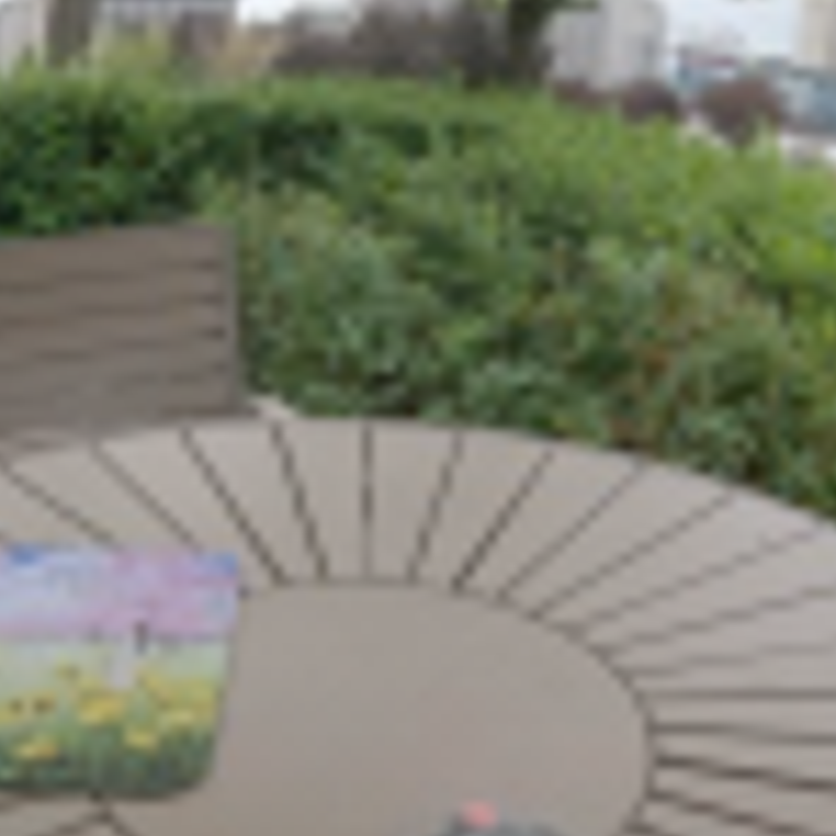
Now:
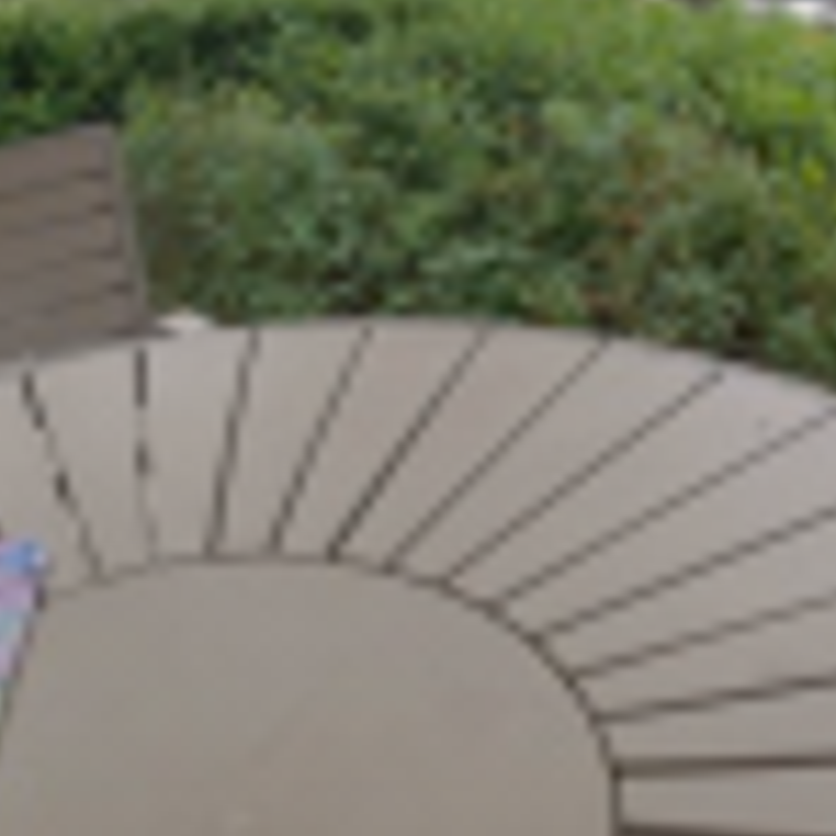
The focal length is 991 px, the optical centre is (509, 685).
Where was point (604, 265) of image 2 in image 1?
[631, 399]
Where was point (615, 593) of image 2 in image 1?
[654, 631]
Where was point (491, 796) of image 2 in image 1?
[576, 734]
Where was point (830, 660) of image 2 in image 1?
[797, 684]
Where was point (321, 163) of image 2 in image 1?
[378, 275]
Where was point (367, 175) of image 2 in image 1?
[417, 289]
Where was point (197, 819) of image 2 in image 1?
[384, 729]
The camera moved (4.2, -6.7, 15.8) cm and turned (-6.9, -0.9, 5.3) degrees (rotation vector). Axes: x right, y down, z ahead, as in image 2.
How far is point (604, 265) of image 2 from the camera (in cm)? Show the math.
Same point in image 1: (631, 399)
Lens distortion: too large to triangulate
Depth by eye: about 194.1 cm
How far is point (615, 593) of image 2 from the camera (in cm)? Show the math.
Same point in image 1: (654, 631)
Lens distortion: small
Without the rotation = (654, 631) rotated by (6.9, 0.9, -5.3) degrees = (661, 496)
Disparity in y = 496 - 593 = -97 px
Pixels from centre = 496 - 685 = -189 px
Depth = (focal length * move down - pixels from centre * move ahead) / disparity = (991 * (-6.7) - (-189) * 15.8) / (-97) = (-6639.7 - (-2986.2)) / (-97) = -3653.5 / (-97) = 37.7 cm
